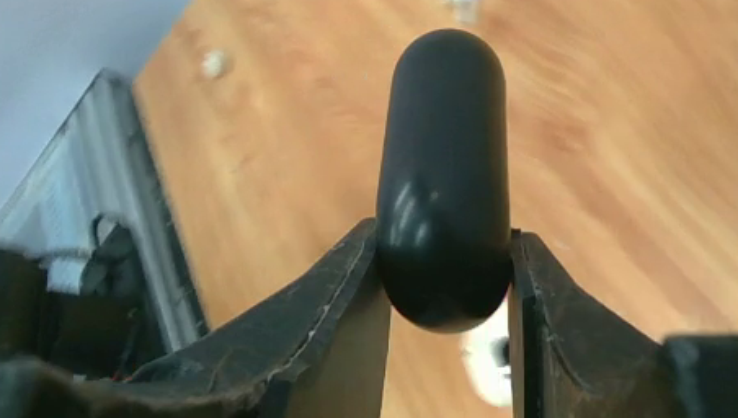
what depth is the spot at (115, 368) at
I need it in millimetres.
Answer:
542 mm
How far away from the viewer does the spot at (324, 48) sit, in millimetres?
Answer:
504 mm
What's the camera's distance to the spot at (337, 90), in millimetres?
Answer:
481 mm
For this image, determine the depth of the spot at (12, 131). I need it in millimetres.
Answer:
770 mm
